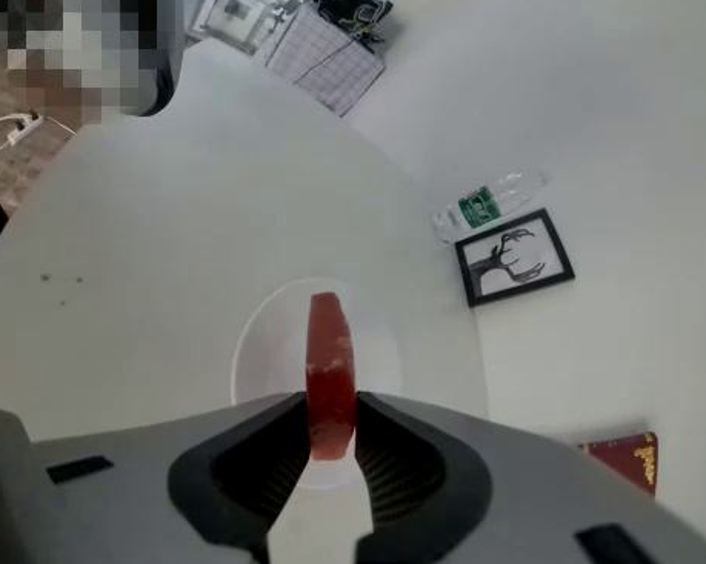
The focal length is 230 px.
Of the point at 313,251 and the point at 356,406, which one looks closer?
the point at 356,406

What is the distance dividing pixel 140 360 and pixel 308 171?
0.230 m

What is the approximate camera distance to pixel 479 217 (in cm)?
38.3

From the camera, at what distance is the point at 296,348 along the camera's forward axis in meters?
0.160

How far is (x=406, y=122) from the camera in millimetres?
848

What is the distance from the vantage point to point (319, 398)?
0.094m

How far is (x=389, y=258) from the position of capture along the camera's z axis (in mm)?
292

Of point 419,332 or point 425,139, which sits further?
point 425,139

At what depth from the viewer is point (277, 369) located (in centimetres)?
14.4

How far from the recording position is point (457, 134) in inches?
24.70

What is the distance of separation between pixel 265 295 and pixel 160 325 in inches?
2.81

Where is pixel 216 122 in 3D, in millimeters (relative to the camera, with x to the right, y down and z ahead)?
(-126, -152, 172)

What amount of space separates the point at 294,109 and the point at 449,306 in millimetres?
379

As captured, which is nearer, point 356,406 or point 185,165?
point 356,406

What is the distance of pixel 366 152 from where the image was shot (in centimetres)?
36.3

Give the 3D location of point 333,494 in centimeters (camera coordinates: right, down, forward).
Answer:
(-1.2, 15.7, 13.7)

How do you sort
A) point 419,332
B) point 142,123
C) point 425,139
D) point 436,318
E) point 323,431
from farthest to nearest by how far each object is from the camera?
point 425,139
point 436,318
point 419,332
point 142,123
point 323,431

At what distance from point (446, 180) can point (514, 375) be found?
1.704ft

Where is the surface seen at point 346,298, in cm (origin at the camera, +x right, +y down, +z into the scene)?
(-0.5, 1.5, 20.3)

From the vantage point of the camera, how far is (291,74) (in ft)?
3.707

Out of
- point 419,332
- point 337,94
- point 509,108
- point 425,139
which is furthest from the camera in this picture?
point 337,94

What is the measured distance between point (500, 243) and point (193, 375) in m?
0.528

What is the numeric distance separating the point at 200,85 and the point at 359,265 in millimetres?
260
